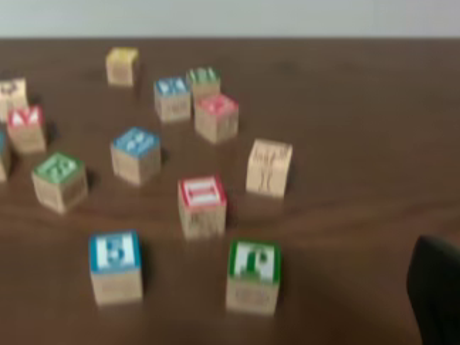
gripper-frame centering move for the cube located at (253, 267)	0.050 m to the right; 0.120 m down
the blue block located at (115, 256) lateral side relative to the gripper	left
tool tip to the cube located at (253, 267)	0.189 m
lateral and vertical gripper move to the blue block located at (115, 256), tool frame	0.031 m to the left; 0.122 m down
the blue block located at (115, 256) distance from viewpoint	0.280 m
